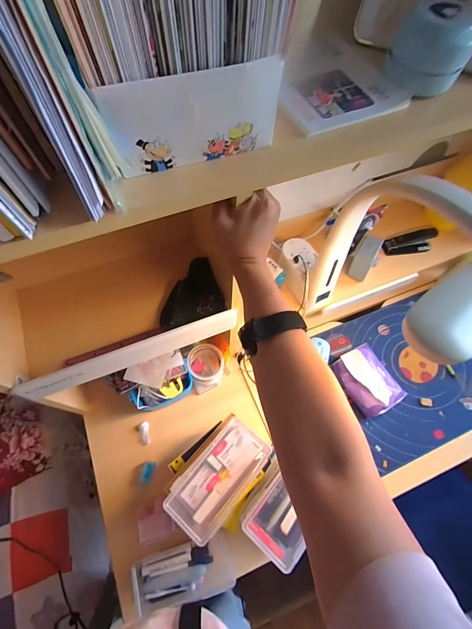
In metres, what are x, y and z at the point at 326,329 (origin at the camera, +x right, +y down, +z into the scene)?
(0.263, 0.047, 0.845)

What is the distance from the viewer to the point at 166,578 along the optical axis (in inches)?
21.50

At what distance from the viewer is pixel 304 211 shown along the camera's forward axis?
80.5 cm

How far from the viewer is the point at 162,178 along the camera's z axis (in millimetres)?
285

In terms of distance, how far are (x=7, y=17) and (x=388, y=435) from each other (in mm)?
874

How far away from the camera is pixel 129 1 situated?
0.187 m

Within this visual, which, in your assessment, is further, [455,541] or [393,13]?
[455,541]

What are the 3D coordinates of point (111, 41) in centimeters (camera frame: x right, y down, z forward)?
(-8.2, -17.9, 19.8)

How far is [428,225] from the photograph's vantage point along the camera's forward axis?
32.38 inches

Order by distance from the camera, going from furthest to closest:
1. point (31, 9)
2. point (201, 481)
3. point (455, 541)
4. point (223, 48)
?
1. point (455, 541)
2. point (201, 481)
3. point (223, 48)
4. point (31, 9)

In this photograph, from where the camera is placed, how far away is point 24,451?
79.1 cm

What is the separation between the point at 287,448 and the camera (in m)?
0.250

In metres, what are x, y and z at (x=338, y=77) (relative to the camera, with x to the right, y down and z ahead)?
(0.121, -0.279, 0.358)

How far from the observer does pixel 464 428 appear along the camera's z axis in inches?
28.27

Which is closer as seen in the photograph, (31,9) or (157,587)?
(31,9)

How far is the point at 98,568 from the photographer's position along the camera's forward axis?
76.9 centimetres

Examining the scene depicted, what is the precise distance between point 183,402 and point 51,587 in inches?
24.13

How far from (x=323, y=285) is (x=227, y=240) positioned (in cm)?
38.1

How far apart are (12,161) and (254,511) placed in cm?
52.5

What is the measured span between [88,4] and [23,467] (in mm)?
1032

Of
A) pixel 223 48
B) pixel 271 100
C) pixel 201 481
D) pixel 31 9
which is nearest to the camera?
pixel 31 9

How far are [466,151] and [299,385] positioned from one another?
865 millimetres

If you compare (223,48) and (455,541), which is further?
(455,541)
